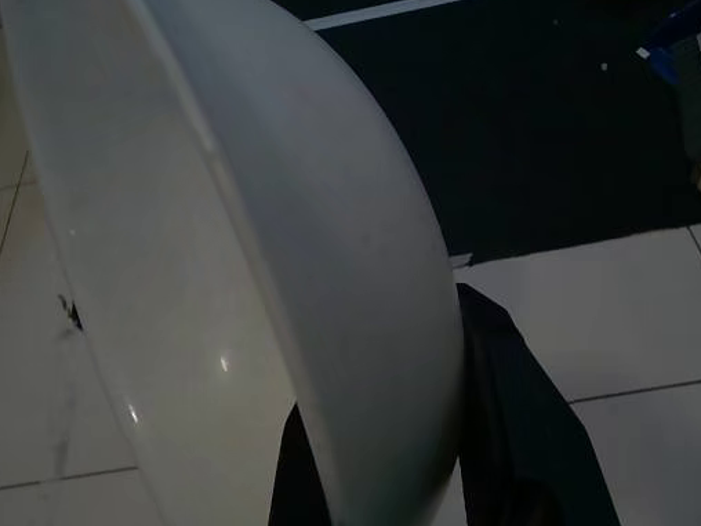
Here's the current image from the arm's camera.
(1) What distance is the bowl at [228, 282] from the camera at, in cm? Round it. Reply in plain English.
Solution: The camera sees the bowl at [228, 282] at a depth of 19cm.
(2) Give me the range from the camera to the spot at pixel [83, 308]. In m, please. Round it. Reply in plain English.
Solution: Seen from the camera, the spot at pixel [83, 308] lies at a depth of 0.21m.
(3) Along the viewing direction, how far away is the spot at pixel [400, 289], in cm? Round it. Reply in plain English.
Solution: The spot at pixel [400, 289] has a depth from the camera of 7cm.
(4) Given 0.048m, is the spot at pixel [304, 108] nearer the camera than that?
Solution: No.
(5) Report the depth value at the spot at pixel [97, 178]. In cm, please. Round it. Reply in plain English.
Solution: In this image, the depth of the spot at pixel [97, 178] is roughly 18cm.
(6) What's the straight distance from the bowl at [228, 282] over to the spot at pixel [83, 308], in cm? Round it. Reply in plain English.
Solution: Straight-line distance, the bowl at [228, 282] to the spot at pixel [83, 308]: 6cm.
